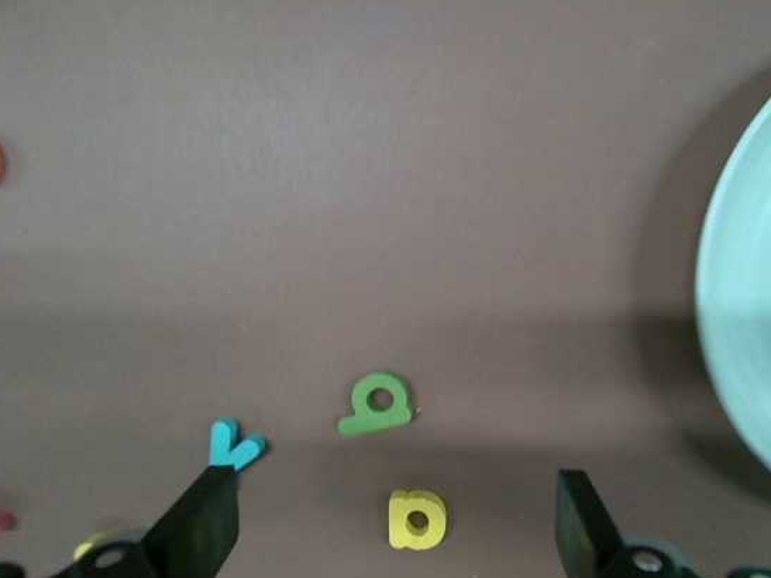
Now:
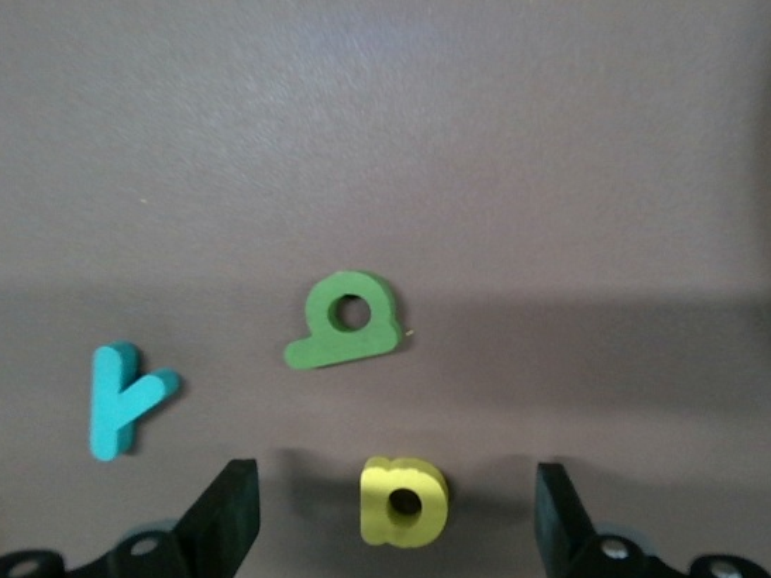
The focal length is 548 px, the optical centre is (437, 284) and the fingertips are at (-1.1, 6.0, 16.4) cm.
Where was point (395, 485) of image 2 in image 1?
[410, 508]
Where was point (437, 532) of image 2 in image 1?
[439, 538]
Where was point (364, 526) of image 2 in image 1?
[391, 536]
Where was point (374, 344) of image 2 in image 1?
[396, 419]
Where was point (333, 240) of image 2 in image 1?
[368, 350]
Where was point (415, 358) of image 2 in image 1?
[422, 426]
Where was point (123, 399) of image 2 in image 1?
[231, 456]
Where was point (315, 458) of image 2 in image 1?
[357, 493]
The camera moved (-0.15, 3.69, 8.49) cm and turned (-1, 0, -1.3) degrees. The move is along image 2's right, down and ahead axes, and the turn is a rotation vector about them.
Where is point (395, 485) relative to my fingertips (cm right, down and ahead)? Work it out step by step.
Match in image 1: (410, 508)
Lens distortion: small, but the point shifts too little to triangulate reliably
Estimated depth: about 15.5 cm
Right of the camera = (x - centre x) * depth / focal length = (395 - 437) * 15.5 / 548 = -1.2 cm
Down from the camera = (y - centre y) * depth / focal length = (485 - 284) * 15.5 / 548 = 5.7 cm
Offset = (right, down, depth) - fingertips = (-1.2, 5.7, 15.5) - (-1.1, 6.0, 16.4) = (-0.1, -0.3, -0.9) cm
If I closed now, would that point be between the fingertips? yes
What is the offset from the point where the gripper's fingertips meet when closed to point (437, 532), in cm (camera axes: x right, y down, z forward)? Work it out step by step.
Match in image 1: (439, 538)
Lens distortion: small
Corrected for the turn = (439, 538) rotated by (1, 0, 1.3) degrees = (433, 526)
Parallax in y = 526 - 532 = -6 px, too small to triangulate
Estimated depth: about 15.4 cm
Right of the camera = (x - centre x) * depth / focal length = (437 - 437) * 15.4 / 548 = 0.0 cm
Down from the camera = (y - centre y) * depth / focal length = (532 - 284) * 15.4 / 548 = 7.0 cm
Offset = (right, down, depth) - fingertips = (0.0, 7.0, 15.4) - (-1.1, 6.0, 16.4) = (1.1, 1.0, -1.0) cm
If I closed now, would that point be between the fingertips? yes
